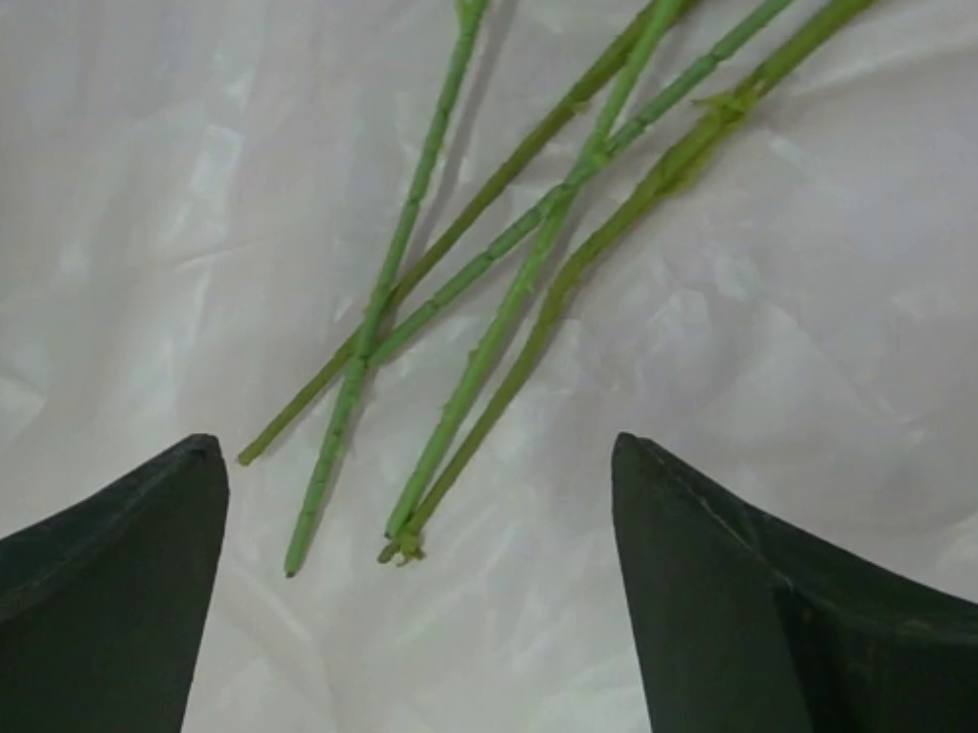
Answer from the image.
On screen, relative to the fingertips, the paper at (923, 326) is higher.
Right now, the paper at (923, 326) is 0.15 metres from the gripper tips.
